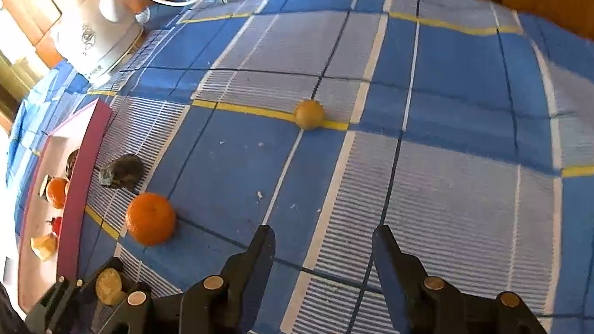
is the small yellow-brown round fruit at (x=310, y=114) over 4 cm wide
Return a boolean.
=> False
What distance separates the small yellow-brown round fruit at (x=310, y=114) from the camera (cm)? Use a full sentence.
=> From the lens, the small yellow-brown round fruit at (x=310, y=114) is about 19.6 cm away.
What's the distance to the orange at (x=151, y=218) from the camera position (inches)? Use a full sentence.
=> The distance from the camera to the orange at (x=151, y=218) is 6.4 in.
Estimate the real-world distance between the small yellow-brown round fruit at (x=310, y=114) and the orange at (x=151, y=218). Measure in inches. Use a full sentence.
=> The small yellow-brown round fruit at (x=310, y=114) and the orange at (x=151, y=218) sit about 5.6 in from each other.
